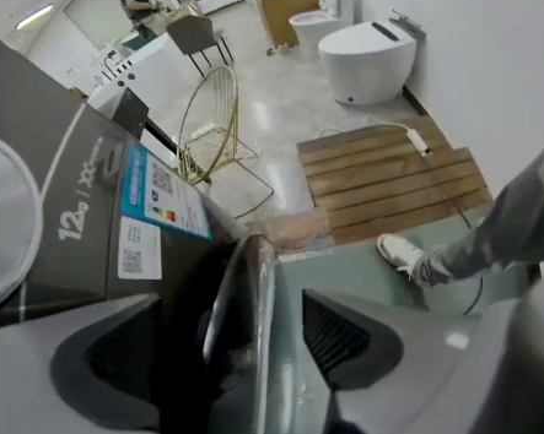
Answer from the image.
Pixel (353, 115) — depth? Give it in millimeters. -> approximately 1237 mm
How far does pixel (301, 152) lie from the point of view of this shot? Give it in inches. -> approximately 43.1 in
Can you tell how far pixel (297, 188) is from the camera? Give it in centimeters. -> approximately 113.3 cm
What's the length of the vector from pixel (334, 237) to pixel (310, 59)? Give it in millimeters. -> approximately 1844 mm
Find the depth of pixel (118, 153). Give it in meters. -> approximately 0.090 m
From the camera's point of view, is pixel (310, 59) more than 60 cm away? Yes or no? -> yes
